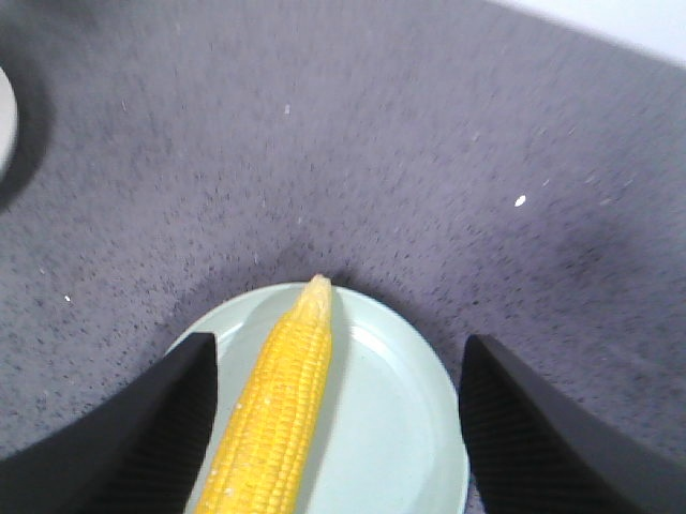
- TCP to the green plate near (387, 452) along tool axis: 13.8 centimeters.
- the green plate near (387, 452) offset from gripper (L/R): 2.8 centimeters to the right.
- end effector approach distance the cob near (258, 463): 10.9 centimeters.
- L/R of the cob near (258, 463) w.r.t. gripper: Left.
